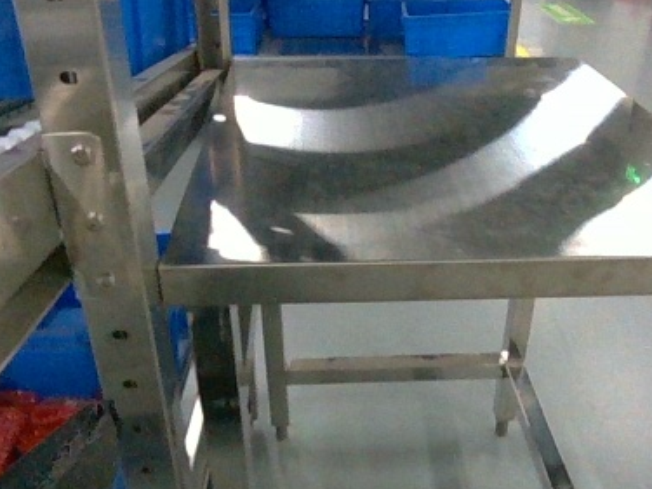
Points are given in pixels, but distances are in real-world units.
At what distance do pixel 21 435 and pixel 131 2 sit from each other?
582 mm

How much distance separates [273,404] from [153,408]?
84.5cm

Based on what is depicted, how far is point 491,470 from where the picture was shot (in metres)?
1.376

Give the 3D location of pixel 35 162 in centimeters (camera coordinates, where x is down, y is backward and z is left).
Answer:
(-5.1, -44.0, 18.2)

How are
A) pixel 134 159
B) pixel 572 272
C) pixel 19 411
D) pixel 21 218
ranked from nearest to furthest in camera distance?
pixel 21 218 < pixel 134 159 < pixel 572 272 < pixel 19 411

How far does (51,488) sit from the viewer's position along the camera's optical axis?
0.078 meters

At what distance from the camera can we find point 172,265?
1.778 ft

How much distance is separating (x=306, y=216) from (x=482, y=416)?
103.6cm

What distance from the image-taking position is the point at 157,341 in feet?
1.767

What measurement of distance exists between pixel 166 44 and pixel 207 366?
1.887 ft

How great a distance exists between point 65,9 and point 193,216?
242mm

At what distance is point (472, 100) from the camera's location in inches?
36.00

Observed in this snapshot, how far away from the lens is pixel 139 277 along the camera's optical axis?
19.77 inches

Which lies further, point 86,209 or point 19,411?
point 19,411

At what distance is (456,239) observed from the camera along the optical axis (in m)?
0.585

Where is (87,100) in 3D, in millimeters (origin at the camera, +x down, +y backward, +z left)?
(-89, -435, 147)

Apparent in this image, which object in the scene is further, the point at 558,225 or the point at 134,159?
the point at 558,225

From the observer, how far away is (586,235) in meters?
0.585

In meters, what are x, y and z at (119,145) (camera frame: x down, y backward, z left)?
(-0.064, -0.454, 0.134)

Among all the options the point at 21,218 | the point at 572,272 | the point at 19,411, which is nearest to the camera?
the point at 21,218

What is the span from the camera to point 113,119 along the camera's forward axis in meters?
0.443

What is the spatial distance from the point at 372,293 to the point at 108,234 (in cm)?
20.5

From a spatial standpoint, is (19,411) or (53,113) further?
(19,411)
